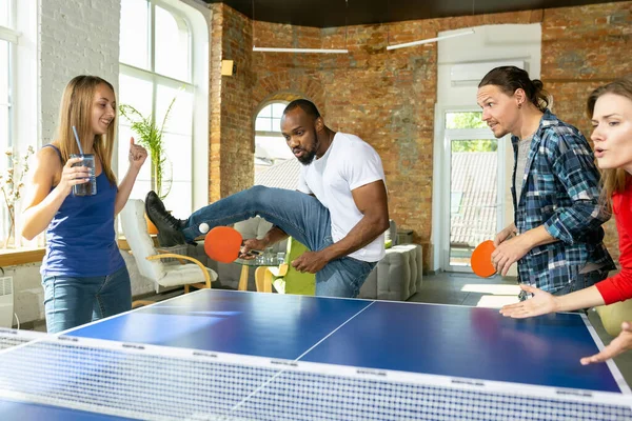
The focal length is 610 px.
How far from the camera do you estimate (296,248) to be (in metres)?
4.60

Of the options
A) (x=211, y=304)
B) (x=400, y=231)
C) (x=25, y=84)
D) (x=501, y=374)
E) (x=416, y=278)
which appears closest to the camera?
(x=501, y=374)

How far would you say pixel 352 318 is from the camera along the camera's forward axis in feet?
7.47

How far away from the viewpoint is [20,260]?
5.30 metres

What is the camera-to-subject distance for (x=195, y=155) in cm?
915

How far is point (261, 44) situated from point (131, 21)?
262 cm

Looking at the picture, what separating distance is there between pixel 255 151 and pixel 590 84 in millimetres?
5336

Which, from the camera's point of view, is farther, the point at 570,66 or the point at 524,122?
the point at 570,66

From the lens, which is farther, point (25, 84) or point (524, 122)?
point (25, 84)

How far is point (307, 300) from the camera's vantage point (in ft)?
8.77

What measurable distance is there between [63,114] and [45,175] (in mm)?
295

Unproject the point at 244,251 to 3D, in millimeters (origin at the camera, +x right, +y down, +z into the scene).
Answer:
(-348, 199, 2975)

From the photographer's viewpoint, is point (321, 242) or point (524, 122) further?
point (321, 242)

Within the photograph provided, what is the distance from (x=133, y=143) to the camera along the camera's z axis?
280 centimetres

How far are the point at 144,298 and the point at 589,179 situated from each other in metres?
6.10

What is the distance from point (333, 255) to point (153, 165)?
6.03 meters

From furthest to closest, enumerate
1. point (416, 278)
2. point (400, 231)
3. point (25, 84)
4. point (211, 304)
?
point (400, 231) → point (416, 278) → point (25, 84) → point (211, 304)

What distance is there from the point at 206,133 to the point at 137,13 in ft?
6.41

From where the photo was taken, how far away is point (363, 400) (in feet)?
4.72

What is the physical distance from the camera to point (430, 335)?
79.0 inches

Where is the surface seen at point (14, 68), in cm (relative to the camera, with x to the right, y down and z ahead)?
(-295, -139, 595)

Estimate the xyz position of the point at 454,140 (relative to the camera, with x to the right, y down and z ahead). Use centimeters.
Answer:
(226, -114, 992)

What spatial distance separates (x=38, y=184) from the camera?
2.27m
